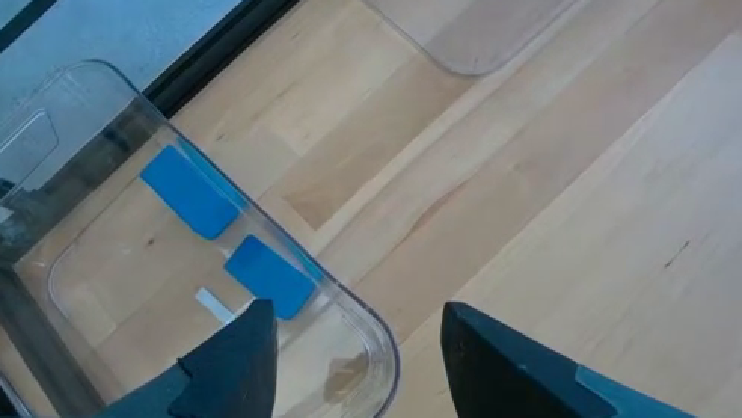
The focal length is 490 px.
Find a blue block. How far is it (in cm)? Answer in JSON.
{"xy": [257, 267], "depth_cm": 33.1}
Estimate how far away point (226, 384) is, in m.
0.070
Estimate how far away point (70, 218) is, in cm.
38.0
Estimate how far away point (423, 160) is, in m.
0.344
